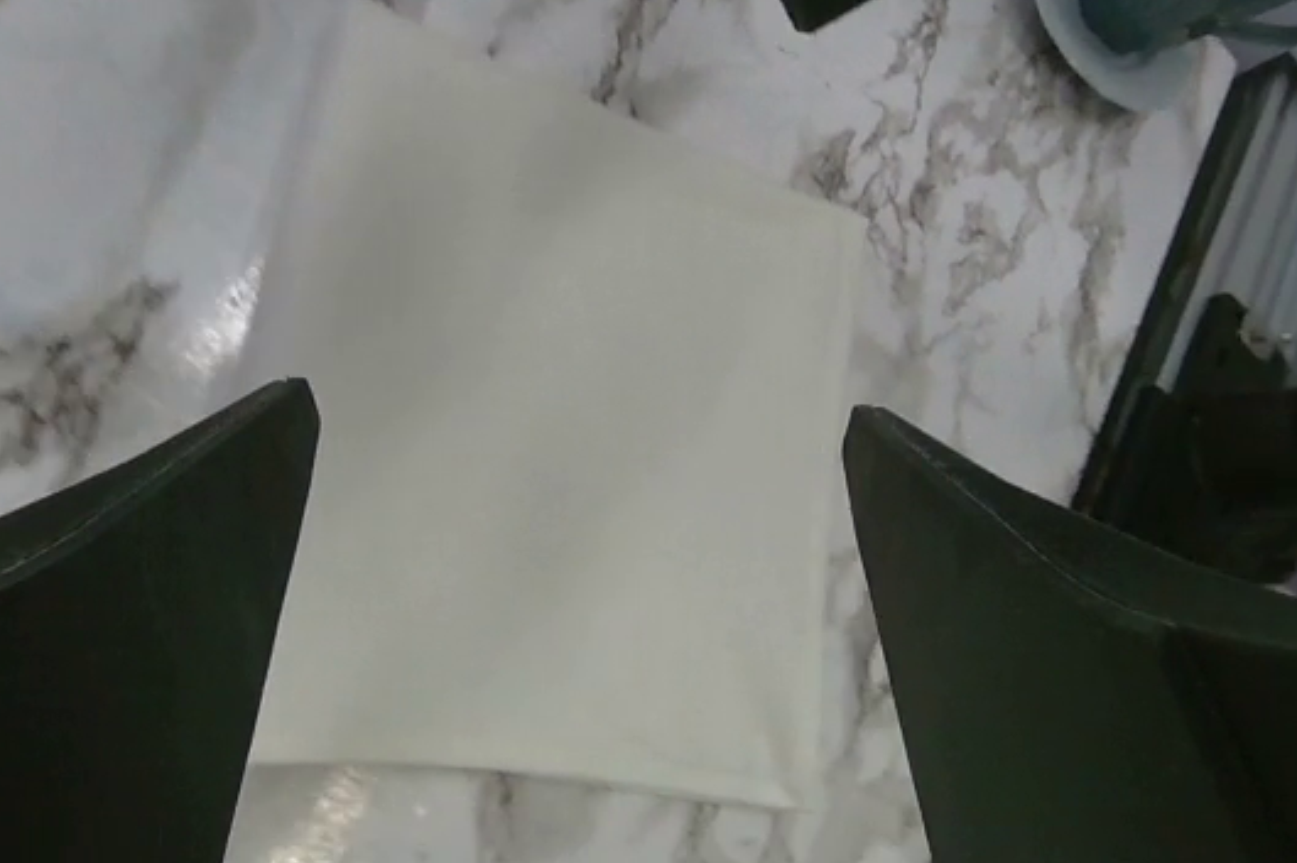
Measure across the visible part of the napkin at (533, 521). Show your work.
Real size ≈ 25.5 cm
Edges: (513, 771), (569, 95)
Apparent size = sqrt((569 - 513)^2 + (771 - 95)^2) = 678 px
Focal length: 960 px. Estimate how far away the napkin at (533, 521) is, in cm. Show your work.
Depth = focal length * real size / apparent size = 960 * 25.5 / 678 = 36.1 cm
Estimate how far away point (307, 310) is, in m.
0.327
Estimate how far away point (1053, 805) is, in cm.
8.1
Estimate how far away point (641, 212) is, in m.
0.397
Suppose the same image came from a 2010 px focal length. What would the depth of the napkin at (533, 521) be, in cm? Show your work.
Depth = focal length * real size / apparent size = 2010 * 25.5 / 678 = 75.6 cm
